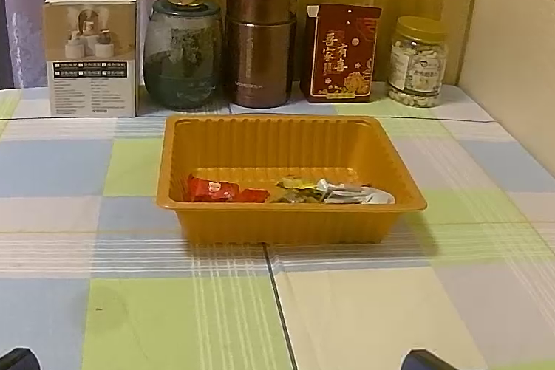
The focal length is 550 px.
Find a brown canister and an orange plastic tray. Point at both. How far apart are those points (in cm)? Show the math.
Brown canister: at (262, 4), depth: about 77.9 cm
Orange plastic tray: at (250, 151), depth: about 70.2 cm
Offset in the image plane: about 23.5 cm
Depth offset = 77.9 - 70.2 = 7.7 cm
Total distance = sqrt(offset in the image plane^2 + depth offset^2) = sqrt(23.5^2 + 7.7^2) = 24.7 cm
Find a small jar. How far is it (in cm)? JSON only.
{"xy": [418, 43], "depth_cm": 84.0}
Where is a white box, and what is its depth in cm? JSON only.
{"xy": [89, 24], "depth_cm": 73.0}
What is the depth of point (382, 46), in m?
0.944
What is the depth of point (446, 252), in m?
0.578
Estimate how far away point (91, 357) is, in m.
0.446
